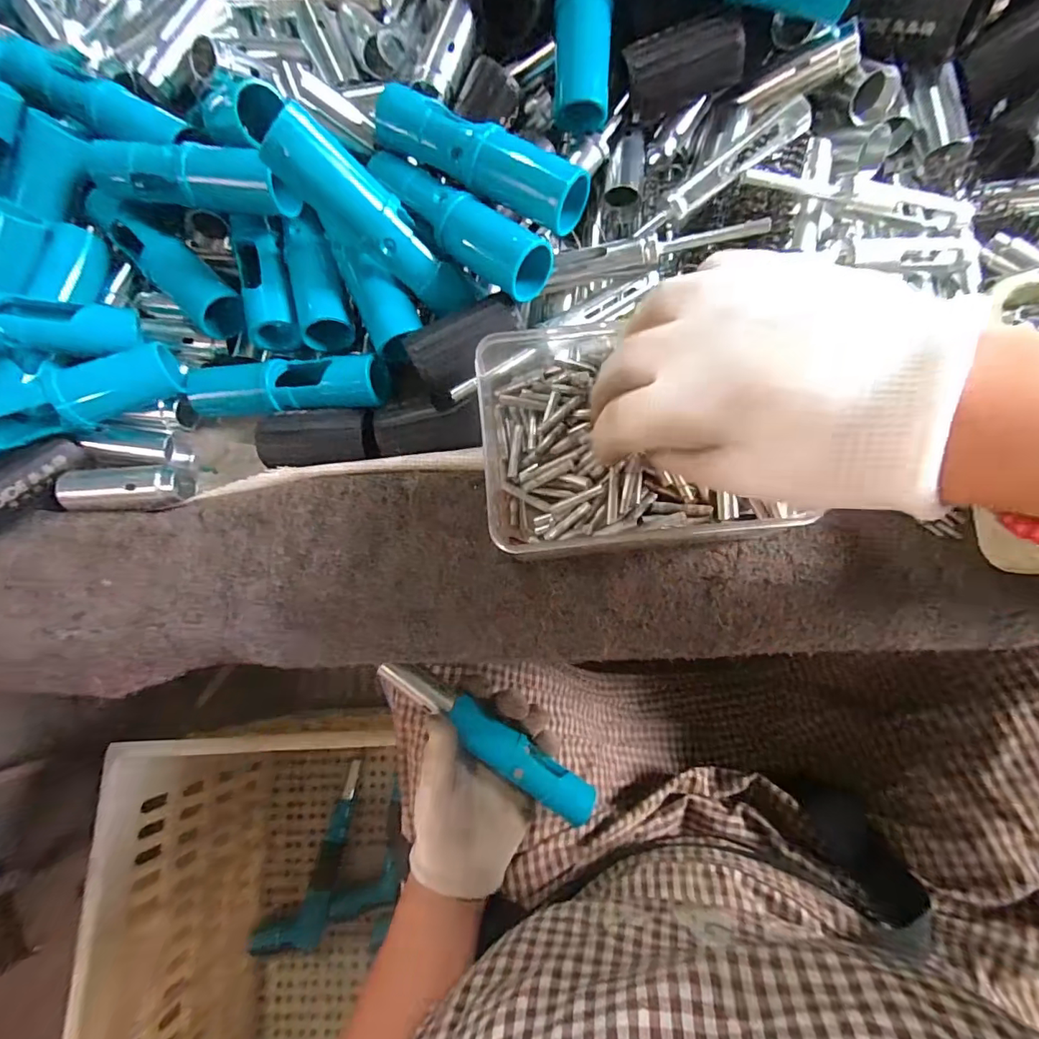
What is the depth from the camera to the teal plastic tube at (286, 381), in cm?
29.6
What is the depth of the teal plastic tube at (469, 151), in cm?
25.8
